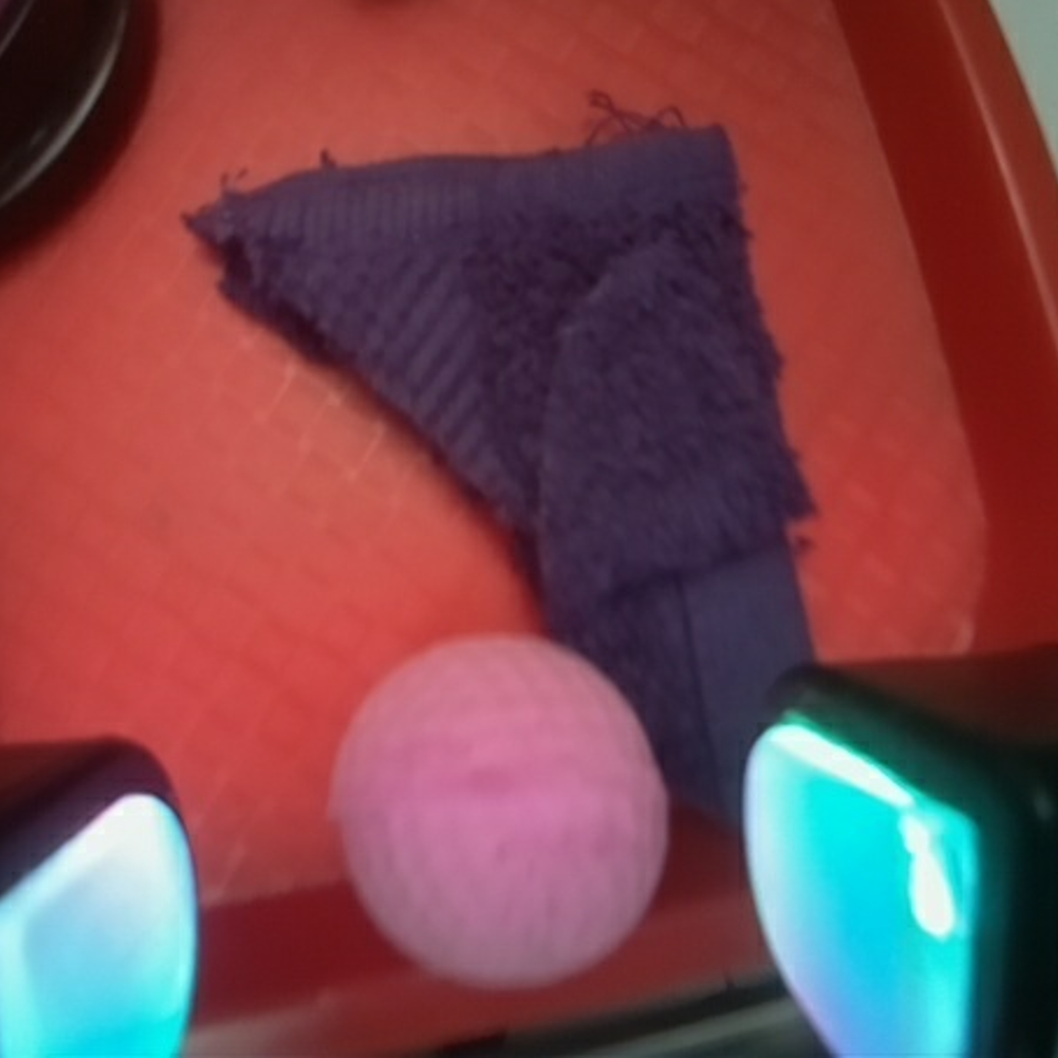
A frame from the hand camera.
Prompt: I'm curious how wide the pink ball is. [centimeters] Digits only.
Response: 3.7

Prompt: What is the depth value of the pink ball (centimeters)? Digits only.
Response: 7.9

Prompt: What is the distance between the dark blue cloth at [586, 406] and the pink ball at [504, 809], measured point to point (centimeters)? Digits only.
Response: 5.2

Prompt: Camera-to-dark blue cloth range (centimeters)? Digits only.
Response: 10.3

